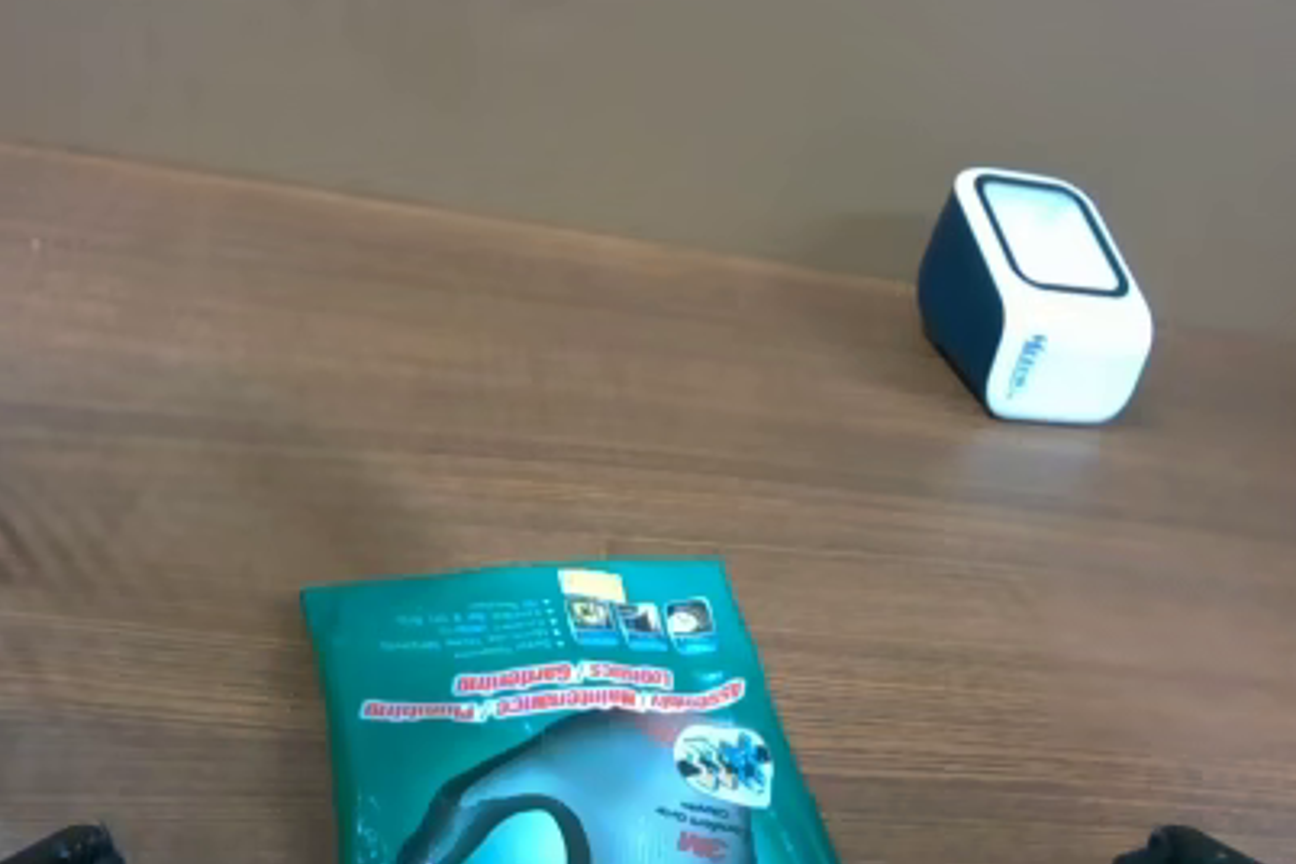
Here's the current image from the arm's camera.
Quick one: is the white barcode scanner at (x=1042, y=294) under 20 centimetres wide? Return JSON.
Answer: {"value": true}
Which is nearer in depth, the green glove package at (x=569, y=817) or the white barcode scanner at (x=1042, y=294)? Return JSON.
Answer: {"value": "green glove package"}
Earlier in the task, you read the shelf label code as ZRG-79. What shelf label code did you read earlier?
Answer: The shelf label code I read was ZRG-79.
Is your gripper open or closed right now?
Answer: My gripper is open, with its two fingertips far apart at the bottom corners of the view.
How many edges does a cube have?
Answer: Twelve edges
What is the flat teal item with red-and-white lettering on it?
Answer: It is a package of 3M work gloves.
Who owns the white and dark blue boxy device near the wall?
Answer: I can't tell from the photo.
